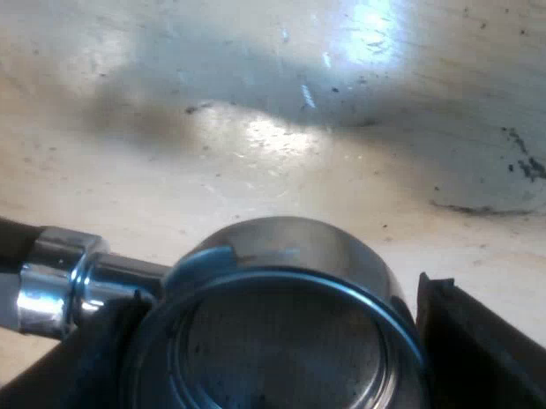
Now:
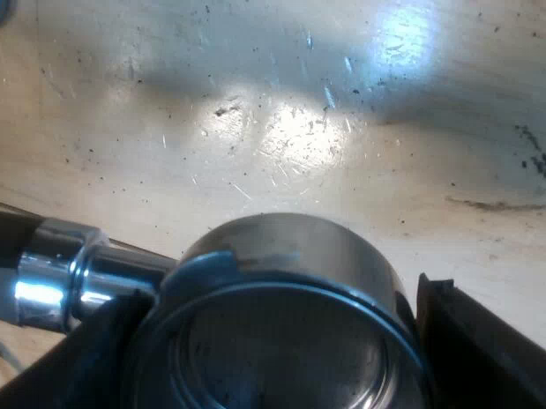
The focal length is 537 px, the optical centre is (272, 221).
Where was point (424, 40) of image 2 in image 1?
[408, 37]
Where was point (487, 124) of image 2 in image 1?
[473, 126]
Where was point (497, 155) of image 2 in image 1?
[483, 158]
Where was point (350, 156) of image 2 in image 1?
[330, 158]
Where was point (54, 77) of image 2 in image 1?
[10, 70]
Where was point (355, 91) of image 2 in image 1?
[335, 89]
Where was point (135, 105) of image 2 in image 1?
[98, 101]
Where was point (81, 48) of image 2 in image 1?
[38, 38]
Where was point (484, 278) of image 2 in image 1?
[468, 283]
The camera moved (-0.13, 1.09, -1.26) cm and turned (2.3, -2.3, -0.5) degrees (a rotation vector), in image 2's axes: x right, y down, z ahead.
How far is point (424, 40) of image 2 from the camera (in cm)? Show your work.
Same point in image 1: (408, 37)
Lens distortion: small
Corrected for the turn = (408, 37) rotated by (-2.3, 2.3, 0.5) degrees = (431, 60)
Parallax in y = 60 - 40 = 20 px
Pixels from centre = 60 - 221 = -161 px
Depth = (focal length * move down - pixels from centre * move ahead) / parallax = (537 * 1.09 - (-161) * (-1.26)) / 20 = (585.33 - 202.86) / 20 = 382.47 / 20 = 19.1 cm
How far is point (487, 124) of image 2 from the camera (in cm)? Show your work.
Same point in image 1: (473, 126)
Lens distortion: small
Corrected for the turn = (473, 126) rotated by (-2.3, 2.3, 0.5) degrees = (497, 149)
Parallax in y = 149 - 124 = 25 px
Pixels from centre = 149 - 221 = -72 px
Depth = (focal length * move down - pixels from centre * move ahead) / parallax = (537 * 1.09 - (-72) * (-1.26)) / 25 = (585.33 - 90.72) / 25 = 494.61 / 25 = 19.8 cm
